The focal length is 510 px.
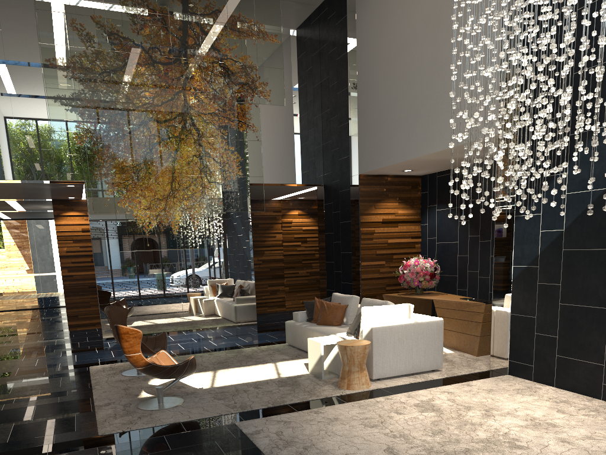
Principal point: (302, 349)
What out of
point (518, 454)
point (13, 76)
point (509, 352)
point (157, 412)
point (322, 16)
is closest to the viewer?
point (518, 454)

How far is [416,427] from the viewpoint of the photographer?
14.8 ft

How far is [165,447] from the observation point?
4.31 meters

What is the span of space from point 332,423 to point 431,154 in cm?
438

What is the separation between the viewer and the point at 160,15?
7.54 meters

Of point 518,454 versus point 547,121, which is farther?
point 547,121

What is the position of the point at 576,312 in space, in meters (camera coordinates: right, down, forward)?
(2.79, -0.39, 5.22)

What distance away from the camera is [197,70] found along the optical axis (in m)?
7.86

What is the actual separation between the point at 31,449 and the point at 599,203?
5.64m

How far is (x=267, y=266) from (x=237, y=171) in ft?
14.9

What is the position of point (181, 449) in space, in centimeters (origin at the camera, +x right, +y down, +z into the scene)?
(-101, 83, 424)

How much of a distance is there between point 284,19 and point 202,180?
11.9 feet

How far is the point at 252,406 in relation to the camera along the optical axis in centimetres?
532

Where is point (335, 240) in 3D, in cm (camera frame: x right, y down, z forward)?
(62, -212, 983)

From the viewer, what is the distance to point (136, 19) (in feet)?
24.3

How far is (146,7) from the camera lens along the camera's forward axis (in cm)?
745

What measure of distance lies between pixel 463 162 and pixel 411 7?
13.2ft

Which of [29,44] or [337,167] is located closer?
[29,44]

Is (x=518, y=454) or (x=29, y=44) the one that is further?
(x=29, y=44)

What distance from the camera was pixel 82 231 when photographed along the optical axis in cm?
1105

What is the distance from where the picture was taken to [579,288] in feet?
16.9

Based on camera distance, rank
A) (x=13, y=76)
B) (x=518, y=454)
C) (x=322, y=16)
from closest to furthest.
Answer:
(x=518, y=454)
(x=13, y=76)
(x=322, y=16)

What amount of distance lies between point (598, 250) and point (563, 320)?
79 centimetres
